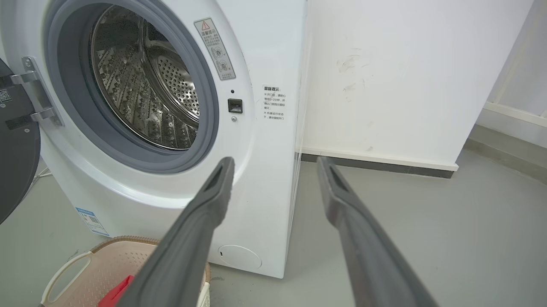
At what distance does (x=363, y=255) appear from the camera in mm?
66

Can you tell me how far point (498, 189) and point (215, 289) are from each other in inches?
46.14

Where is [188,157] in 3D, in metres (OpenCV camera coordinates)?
(-0.160, 0.015, 0.405)

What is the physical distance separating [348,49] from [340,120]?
276mm

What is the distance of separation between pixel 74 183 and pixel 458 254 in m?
1.093

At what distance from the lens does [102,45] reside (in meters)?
0.456

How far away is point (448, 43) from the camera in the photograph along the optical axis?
0.675 metres

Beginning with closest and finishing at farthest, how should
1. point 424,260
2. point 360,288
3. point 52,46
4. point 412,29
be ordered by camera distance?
point 360,288 → point 52,46 → point 424,260 → point 412,29

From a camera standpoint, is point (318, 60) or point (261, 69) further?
point (318, 60)

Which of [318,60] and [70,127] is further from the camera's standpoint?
[318,60]

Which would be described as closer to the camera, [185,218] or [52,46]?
[185,218]

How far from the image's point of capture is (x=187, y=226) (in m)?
0.070

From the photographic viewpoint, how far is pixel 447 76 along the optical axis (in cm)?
72.7

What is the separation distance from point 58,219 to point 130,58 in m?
0.641

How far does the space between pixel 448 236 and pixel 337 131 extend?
53.7 cm

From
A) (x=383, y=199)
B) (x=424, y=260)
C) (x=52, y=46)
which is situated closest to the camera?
(x=52, y=46)

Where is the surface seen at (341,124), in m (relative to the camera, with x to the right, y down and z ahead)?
(0.301, -0.111, 0.909)

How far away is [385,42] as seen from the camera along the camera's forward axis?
71.8cm

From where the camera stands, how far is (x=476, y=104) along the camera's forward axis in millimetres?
749

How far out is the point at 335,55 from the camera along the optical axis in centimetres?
77.9

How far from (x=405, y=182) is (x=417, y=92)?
0.378m

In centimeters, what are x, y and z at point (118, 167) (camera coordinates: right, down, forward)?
(-34.7, 3.9, 47.2)

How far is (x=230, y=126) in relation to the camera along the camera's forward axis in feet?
1.160
